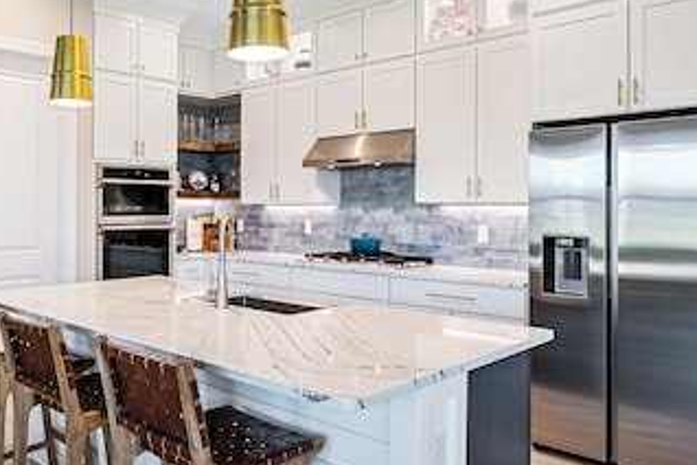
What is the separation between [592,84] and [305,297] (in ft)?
7.56

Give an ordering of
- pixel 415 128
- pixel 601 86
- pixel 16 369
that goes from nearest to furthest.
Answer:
pixel 16 369 < pixel 601 86 < pixel 415 128

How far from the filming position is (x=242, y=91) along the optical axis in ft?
18.3

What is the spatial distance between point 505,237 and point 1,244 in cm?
340

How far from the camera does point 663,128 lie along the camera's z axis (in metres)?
3.32

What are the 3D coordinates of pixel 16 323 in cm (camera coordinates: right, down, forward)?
(-117, 32, 216)

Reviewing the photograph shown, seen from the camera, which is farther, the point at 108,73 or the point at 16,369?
the point at 108,73

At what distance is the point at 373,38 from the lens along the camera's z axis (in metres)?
4.77

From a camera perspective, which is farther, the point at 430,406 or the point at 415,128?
the point at 415,128

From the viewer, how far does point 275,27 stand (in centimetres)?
199

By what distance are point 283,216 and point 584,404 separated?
2980 millimetres

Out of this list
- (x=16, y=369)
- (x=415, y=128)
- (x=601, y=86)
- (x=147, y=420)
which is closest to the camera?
(x=147, y=420)

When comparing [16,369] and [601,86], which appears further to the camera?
[601,86]

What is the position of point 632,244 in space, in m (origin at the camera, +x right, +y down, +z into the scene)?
(1.31, 0.05, 3.42)

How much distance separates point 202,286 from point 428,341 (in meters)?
1.46

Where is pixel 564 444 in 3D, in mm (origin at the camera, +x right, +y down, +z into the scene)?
(1066, 1076, 3671)

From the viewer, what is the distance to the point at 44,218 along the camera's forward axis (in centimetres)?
448

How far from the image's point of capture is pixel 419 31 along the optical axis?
14.9 ft

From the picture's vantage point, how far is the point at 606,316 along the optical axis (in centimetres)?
350

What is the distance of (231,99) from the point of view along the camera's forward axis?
596cm

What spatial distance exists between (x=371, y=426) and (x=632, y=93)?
7.83ft

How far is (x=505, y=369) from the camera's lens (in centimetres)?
221

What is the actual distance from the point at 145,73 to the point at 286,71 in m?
1.13
